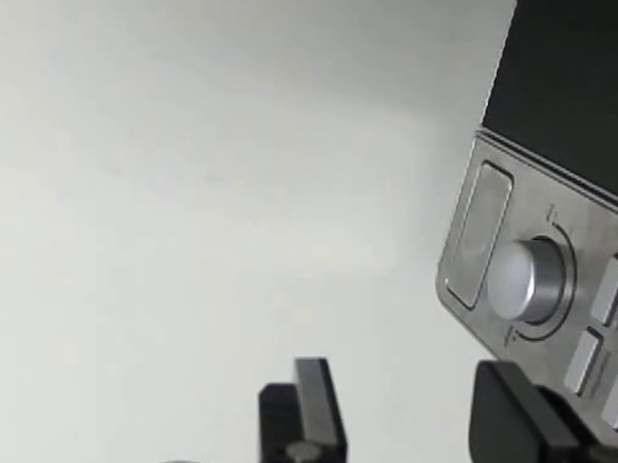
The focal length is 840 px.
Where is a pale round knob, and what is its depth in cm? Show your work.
Location: (529, 263)
Endpoints: (519, 319), (533, 239)
Size in pixels = √((533 − 519)² + (319 − 239)²) = 81 px
Physical size ≈ 2.9 cm
Depth = focal length × physical size / size in pixels = 840 × 2.9 / 81 = 30.1 cm
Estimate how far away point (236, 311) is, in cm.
39.1
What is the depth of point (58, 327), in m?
0.376
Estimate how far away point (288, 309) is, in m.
0.395
